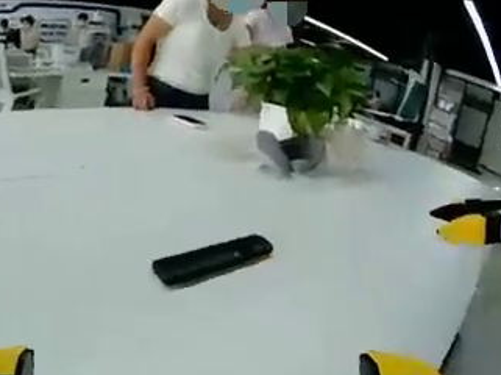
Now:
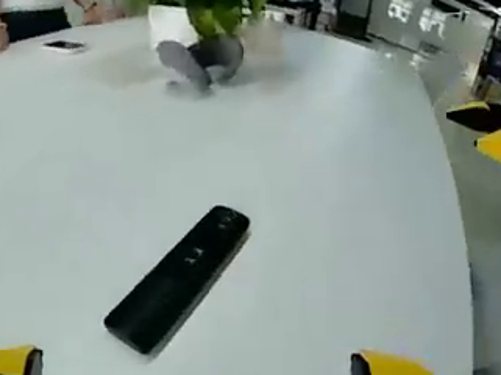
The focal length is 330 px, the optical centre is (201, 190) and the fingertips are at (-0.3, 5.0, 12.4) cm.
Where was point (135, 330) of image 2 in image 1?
[168, 278]
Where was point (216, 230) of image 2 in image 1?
[250, 246]
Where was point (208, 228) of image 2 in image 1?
[244, 244]
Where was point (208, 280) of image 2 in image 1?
[229, 267]
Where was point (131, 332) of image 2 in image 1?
[165, 278]
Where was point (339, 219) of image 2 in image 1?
[348, 270]
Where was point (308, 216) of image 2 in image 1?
[323, 261]
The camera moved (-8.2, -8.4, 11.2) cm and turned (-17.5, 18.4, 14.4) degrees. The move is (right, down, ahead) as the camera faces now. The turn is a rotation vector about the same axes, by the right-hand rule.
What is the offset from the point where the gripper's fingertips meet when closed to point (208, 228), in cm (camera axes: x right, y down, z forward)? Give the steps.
Match in image 1: (244, 244)
Lens distortion: small
With the camera's turn undone = (244, 244) rotated by (17.5, -18.4, -14.4) degrees = (137, 144)
Parallax in y = 144 − 228 = -84 px
Pixels from centre = 144 − 190 = -46 px
Depth = (focal length × move down − pixels from centre × move ahead) ÷ parallax = (330 × (-8.4) − (-46) × 11.2) ÷ (-84) = (-2772 − (-515.2)) ÷ (-84) = -2256.8 ÷ (-84) = 26.9 cm
Right of the camera = (x − centre x) × depth ÷ focal length = (208 − 201) × 26.9 ÷ 330 = 0.6 cm
Down from the camera = (y − centre y) × depth ÷ focal length = (228 − 190) × 26.9 ÷ 330 = 3.1 cm
Offset = (right, down, depth) − fingertips = (0.6, 3.1, 26.9) − (-0.3, 5.0, 12.4) = (0.9, -1.9, 14.5) cm
Between the fingers? no
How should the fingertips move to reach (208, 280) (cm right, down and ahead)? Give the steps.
Match in image 1: (229, 267)
Lens distortion: small
With the camera's turn undone = (229, 267) rotated by (17.5, -18.4, -14.4) degrees = (128, 170)
Parallax in y = 170 − 280 = -110 px
Pixels from centre = 170 − 190 = -20 px
Depth = (focal length × move down − pixels from centre × move ahead) ÷ parallax = (330 × (-8.4) − (-20) × 11.2) ÷ (-110) = (-2772 − (-224)) ÷ (-110) = -2548 ÷ (-110) = 23.2 cm
Right of the camera ≈ 0.5 cm
Down from the camera ≈ 6.5 cm
Offset = (right, down, depth) − fingertips = (0.5, 6.5, 23.2) − (-0.3, 5.0, 12.4) = (0.8, 1.5, 10.8) cm
Between the fingers? no
